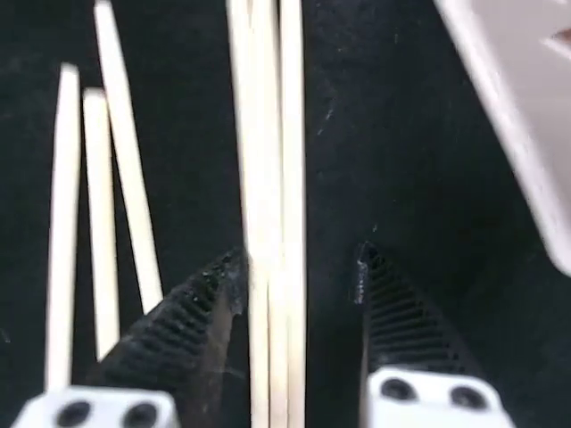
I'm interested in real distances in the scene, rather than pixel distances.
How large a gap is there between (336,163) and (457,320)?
0.07m

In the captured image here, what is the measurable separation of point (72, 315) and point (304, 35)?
109mm

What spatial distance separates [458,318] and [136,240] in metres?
0.11

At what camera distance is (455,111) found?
127mm

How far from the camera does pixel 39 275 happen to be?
122 millimetres

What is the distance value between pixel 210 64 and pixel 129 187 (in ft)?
0.14

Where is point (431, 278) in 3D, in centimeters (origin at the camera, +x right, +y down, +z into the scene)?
(5.1, 2.4, 13.7)

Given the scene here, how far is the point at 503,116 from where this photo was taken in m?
0.13

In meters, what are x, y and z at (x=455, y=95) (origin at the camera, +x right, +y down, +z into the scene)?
(0.054, -0.035, 0.126)

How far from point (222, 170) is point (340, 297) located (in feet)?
0.19

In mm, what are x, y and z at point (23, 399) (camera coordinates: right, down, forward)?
(-81, 60, 127)

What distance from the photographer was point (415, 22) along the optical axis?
0.12m

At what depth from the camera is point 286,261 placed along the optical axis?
0.424 ft

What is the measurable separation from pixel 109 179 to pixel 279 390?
0.292 feet

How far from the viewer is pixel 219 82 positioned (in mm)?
120

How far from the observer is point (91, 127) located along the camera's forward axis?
0.12 metres

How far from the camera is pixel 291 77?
119 millimetres

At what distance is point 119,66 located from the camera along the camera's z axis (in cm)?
11.4
